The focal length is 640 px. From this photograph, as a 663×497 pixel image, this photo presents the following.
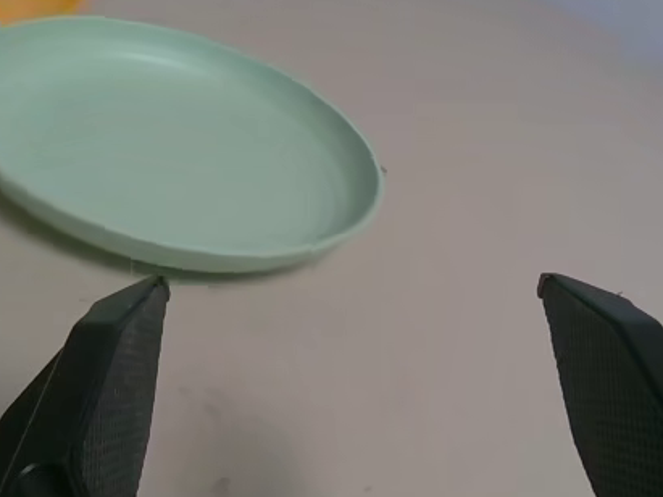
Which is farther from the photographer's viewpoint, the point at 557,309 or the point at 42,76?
the point at 42,76

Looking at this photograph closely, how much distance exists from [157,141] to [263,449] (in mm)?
171

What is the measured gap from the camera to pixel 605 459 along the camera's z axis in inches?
3.97

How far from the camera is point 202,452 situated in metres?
0.202

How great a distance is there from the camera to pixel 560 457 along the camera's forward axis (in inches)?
10.15

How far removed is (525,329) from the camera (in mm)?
312

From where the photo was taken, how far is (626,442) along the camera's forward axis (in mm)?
95

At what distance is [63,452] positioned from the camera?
0.252ft

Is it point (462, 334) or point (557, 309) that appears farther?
point (462, 334)

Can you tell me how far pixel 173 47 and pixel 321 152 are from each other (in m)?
0.110

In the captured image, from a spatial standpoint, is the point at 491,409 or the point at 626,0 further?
the point at 626,0

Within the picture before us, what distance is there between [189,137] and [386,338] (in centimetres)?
14.8

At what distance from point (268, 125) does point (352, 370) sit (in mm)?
173

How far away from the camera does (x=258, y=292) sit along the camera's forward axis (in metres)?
0.266

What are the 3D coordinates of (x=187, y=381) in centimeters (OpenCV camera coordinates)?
(-5.1, 4.7, 22.1)

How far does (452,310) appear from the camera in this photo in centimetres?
30.3

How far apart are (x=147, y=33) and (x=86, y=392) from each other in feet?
1.055

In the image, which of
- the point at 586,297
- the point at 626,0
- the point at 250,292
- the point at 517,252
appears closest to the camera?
the point at 586,297

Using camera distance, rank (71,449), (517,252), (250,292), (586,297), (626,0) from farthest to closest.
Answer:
(626,0) → (517,252) → (250,292) → (586,297) → (71,449)

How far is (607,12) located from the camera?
0.803 meters

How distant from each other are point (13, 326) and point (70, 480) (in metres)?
0.152

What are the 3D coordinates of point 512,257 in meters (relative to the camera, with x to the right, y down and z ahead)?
(0.099, 0.005, 0.355)

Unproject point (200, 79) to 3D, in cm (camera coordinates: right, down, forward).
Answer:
(-7.8, -10.0, 37.7)
